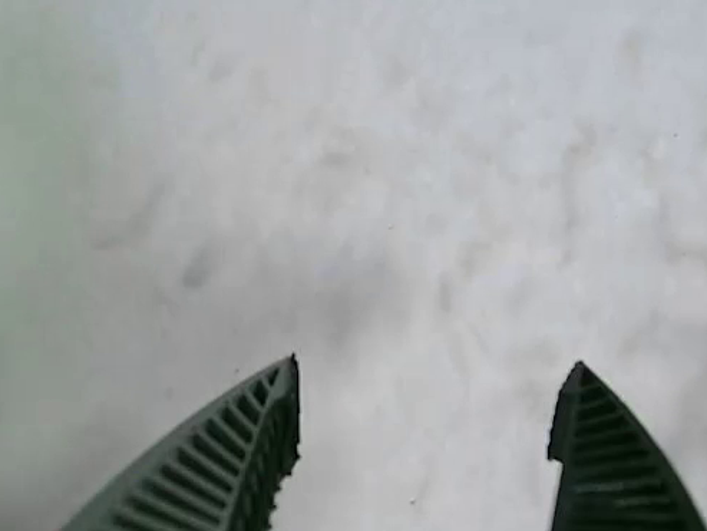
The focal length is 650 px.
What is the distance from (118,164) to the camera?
0.17 m

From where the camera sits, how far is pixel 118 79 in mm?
172

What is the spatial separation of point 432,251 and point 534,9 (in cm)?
7.1

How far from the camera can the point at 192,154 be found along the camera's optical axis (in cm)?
16.9

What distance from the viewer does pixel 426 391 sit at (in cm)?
16.0

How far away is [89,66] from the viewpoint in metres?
0.17

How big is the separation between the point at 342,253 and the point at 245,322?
3.0 centimetres

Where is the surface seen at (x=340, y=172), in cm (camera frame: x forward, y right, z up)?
(16.9, -0.3, 2.4)

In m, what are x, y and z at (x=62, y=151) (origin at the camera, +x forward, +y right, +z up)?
(0.169, -0.077, 0.030)

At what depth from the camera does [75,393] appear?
15.9cm

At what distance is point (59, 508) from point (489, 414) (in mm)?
106

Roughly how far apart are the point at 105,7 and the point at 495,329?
0.13 metres

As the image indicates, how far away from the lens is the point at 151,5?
0.576ft

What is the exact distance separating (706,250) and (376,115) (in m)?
0.09

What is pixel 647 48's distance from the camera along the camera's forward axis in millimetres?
174

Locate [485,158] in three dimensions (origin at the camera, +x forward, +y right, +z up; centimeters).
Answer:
(16.9, 3.4, 2.7)

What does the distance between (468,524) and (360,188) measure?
8.5 centimetres

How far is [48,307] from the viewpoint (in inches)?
6.39
